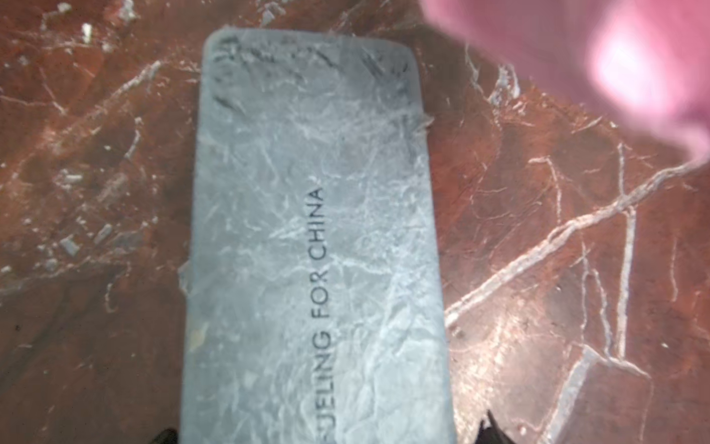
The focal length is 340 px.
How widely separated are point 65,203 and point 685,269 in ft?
0.75

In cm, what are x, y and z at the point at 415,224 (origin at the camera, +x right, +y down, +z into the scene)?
(1.6, 0.1, 9.5)

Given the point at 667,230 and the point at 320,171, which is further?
the point at 667,230

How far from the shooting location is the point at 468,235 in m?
0.13

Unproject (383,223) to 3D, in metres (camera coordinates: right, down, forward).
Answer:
(0.007, 0.001, 0.093)

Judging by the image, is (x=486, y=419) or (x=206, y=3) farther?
(x=206, y=3)

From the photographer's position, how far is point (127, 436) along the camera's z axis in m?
0.10

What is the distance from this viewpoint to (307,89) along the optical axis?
0.332 feet

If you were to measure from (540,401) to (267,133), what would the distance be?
0.392 feet

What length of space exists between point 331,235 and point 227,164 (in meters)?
0.03

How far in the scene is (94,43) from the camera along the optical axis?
133 mm

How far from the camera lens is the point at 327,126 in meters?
0.10

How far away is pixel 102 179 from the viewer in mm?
119

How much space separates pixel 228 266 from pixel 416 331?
0.05m

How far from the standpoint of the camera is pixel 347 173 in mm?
95

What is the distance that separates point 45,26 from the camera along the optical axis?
132mm

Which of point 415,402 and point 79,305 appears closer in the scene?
point 415,402

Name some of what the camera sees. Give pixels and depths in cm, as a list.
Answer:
- grey eyeglass case (316,264): 8.6 cm
